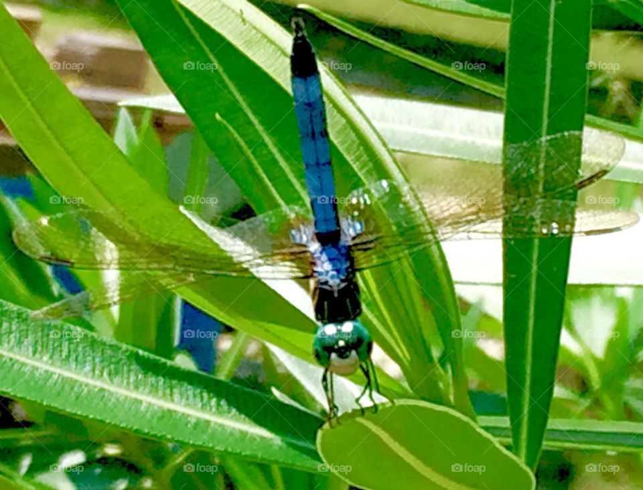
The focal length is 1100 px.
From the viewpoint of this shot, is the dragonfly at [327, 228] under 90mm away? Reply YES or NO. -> NO.
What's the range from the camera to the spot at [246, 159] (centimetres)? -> The distance from the camera to the spot at [246, 159] is 12cm.
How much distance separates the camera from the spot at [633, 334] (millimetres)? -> The range from the camera to the spot at [633, 334] is 140mm.
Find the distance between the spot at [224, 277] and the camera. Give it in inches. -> The camera is separated from the spot at [224, 277] by 4in.
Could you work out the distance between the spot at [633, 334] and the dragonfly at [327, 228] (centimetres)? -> The real-world distance between the spot at [633, 334] and the dragonfly at [327, 228] is approximately 4cm.
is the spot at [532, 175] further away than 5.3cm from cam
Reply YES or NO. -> YES.
